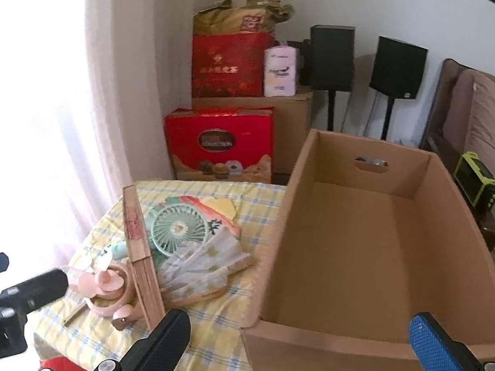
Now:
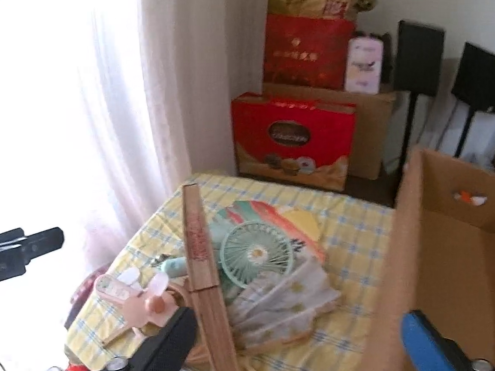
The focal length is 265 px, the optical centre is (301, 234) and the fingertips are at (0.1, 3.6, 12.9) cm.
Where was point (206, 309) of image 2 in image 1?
[141, 275]
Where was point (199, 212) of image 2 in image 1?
[135, 205]
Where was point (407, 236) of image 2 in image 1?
[289, 197]
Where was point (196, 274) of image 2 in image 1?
[133, 250]
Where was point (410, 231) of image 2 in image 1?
[291, 192]
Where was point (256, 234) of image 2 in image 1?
[178, 215]
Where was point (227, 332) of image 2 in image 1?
[157, 291]
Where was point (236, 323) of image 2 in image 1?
[164, 283]
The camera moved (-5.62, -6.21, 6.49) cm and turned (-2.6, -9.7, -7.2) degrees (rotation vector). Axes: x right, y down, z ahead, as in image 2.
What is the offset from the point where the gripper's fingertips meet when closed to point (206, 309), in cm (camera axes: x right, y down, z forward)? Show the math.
In image 1: (141, 275)
Lens distortion: significant, but it mostly cancels in the depth
Without the rotation = (141, 275) rotated by (2.6, 9.7, 7.2) degrees = (195, 244)
Disparity in y = 244 - 309 = -65 px
Pixels from centre = 244 - 234 = 10 px
Depth = (focal length * move down - pixels from centre * move ahead) / disparity = (265 * (-6.21) - 10 * 6.49) / (-65) = (-1645.65 - 64.9) / (-65) = -1710.55 / (-65) = 26.3 cm
Right of the camera ~ -10.2 cm
Down from the camera ~ 8.1 cm
From the fingertips = (right, down, depth) - fingertips = (-10.2, 8.1, 26.3) - (0.1, 3.6, 12.9) = (-10.3, 4.5, 13.4) cm
Would closing now pinch that exact spot? no
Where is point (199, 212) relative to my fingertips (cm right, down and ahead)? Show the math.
In image 1: (135, 205)
Lens distortion: too large to triangulate
Depth by eye ~ 31.6 cm
Right of the camera ~ -12.8 cm
Down from the camera ~ -2.8 cm
From the fingertips = (right, down, depth) - fingertips = (-12.8, -2.8, 31.6) - (0.1, 3.6, 12.9) = (-12.9, -6.4, 18.7) cm
Would closing now pinch that exact spot? no
